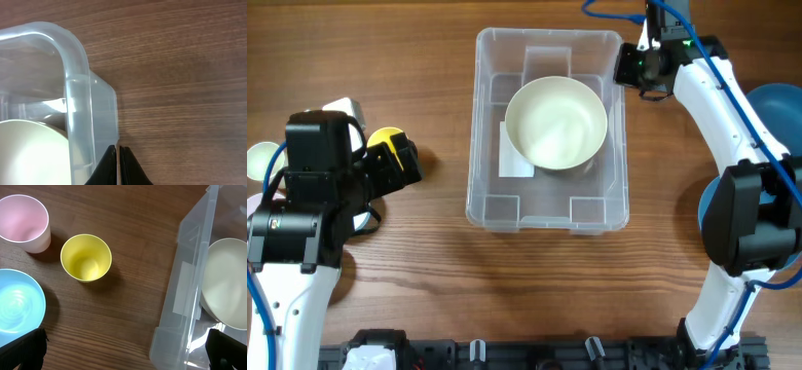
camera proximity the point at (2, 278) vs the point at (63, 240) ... The point at (2, 278).
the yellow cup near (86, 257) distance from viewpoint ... 33.4 centimetres.
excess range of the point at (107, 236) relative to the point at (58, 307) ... 4.9 centimetres.
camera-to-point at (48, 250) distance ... 32.8 centimetres.
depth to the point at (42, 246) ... 30.2 centimetres.
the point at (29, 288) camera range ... 30.0 centimetres.
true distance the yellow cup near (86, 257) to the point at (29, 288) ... 11.6 centimetres.
